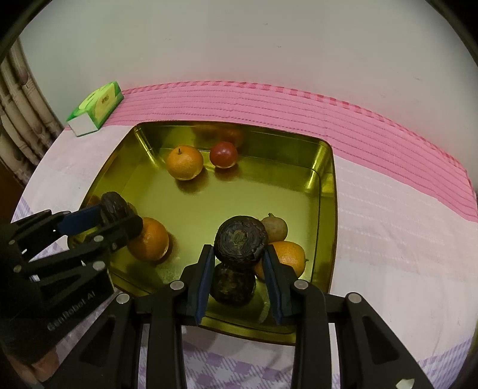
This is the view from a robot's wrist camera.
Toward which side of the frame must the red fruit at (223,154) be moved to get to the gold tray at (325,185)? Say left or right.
right
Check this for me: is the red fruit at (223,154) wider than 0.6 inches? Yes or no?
yes
